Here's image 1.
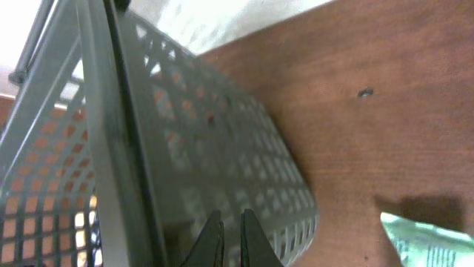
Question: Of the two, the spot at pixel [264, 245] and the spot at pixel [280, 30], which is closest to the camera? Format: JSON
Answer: {"estimate": "spot at pixel [264, 245]"}

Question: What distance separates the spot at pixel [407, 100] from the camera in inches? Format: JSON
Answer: {"estimate_in": 10.4}

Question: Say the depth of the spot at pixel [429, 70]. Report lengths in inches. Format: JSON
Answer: {"estimate_in": 10.1}

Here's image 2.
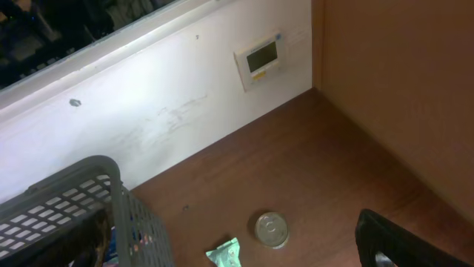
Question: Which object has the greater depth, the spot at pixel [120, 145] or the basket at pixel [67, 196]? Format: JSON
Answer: {"estimate": "spot at pixel [120, 145]"}

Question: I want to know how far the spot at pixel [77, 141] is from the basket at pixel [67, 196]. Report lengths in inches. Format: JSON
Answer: {"estimate_in": 4.8}

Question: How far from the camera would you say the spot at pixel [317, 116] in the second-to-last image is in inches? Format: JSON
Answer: {"estimate_in": 12.9}

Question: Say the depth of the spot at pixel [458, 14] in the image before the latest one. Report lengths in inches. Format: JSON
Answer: {"estimate_in": 9.8}

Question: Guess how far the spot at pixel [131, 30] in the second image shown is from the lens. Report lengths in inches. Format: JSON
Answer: {"estimate_in": 17.3}

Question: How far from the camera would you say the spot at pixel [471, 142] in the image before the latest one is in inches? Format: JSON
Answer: {"estimate_in": 9.0}

